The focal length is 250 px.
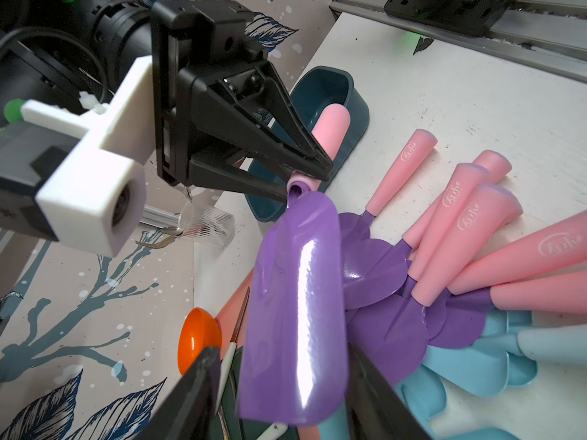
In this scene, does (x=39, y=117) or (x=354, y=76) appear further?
(x=354, y=76)

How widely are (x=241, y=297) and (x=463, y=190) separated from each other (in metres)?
0.405

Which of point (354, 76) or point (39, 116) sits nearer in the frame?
point (39, 116)

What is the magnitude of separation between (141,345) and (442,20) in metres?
0.794

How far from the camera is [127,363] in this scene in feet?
1.748

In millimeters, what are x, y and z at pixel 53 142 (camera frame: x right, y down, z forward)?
(-85, -26, 83)

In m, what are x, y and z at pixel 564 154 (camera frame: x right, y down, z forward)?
(0.215, -0.049, 0.208)

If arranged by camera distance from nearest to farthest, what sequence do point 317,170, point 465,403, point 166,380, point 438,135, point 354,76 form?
1. point 317,170
2. point 465,403
3. point 438,135
4. point 354,76
5. point 166,380

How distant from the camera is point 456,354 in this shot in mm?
208

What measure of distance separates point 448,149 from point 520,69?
0.086m

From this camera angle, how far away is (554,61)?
229 millimetres

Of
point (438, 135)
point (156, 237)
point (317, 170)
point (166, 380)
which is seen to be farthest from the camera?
point (156, 237)

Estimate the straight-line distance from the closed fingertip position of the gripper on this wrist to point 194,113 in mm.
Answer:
112

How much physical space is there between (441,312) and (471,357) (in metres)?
0.035

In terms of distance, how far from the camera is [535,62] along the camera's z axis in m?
0.240

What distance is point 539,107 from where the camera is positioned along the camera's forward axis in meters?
0.229

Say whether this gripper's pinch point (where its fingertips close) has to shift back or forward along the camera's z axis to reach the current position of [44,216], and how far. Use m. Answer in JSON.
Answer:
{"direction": "back", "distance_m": 0.019}

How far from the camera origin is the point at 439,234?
21.6 cm

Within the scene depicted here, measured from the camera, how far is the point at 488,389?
17.9 cm

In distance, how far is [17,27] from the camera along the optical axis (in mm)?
132

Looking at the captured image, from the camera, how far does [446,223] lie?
211 millimetres

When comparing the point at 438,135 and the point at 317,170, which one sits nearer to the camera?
the point at 317,170

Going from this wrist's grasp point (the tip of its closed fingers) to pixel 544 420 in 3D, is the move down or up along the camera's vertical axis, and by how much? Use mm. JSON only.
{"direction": "down", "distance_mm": 76}

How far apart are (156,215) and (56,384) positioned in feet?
1.490

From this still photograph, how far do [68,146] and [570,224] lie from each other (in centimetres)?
25.9

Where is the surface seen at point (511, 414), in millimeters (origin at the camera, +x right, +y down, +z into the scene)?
(155, 130, 188)

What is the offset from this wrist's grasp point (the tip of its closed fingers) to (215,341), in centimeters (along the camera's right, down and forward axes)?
(-14.4, 16.9, 37.3)
